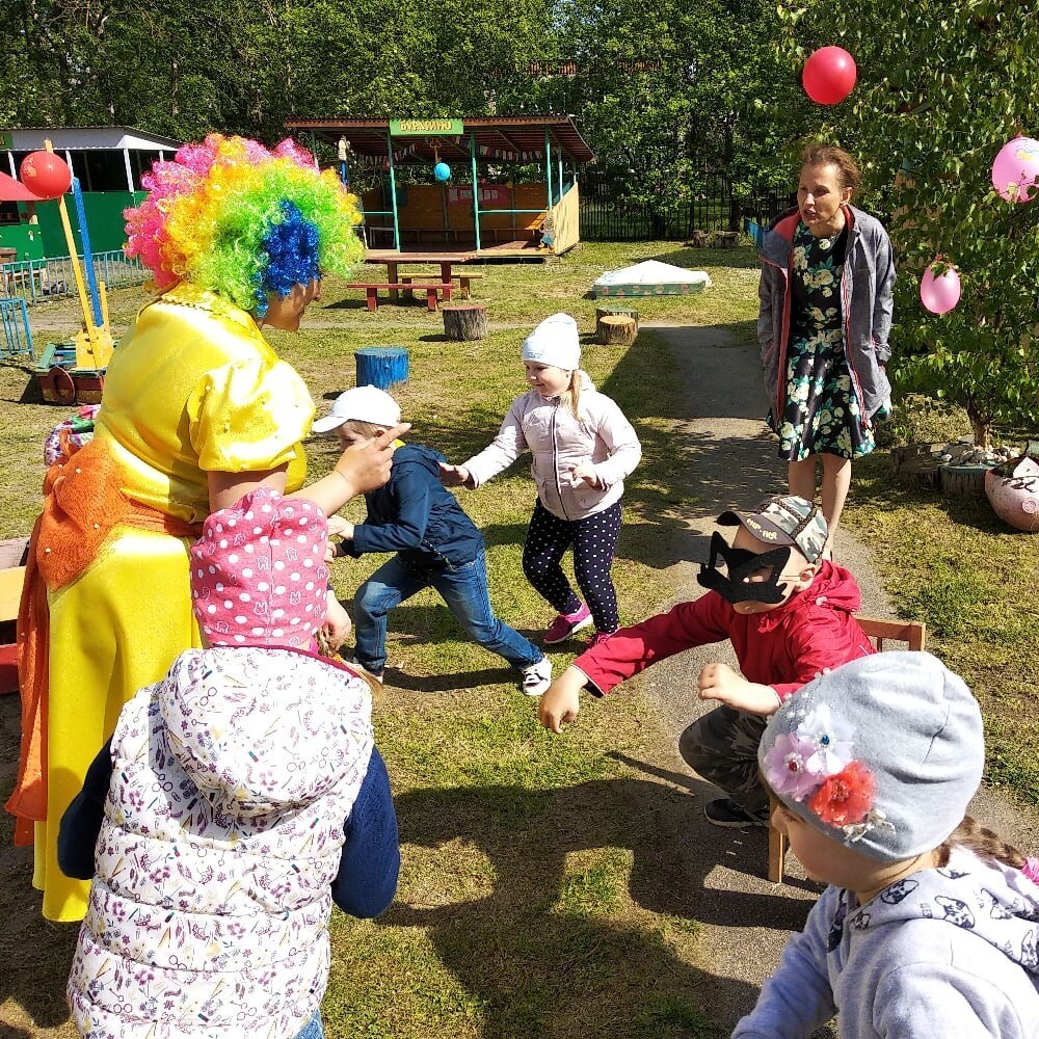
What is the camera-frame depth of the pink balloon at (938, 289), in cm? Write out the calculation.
Edge pixels: (935, 265), (935, 315)
True size across the view ~ 30.0 cm
Size in pixels = 315 - 265 = 50 px
Focal length ~ 970 px
Distance = focal length * true size / size in pixels = 970 * 30.0 / 50 = 582.0 cm
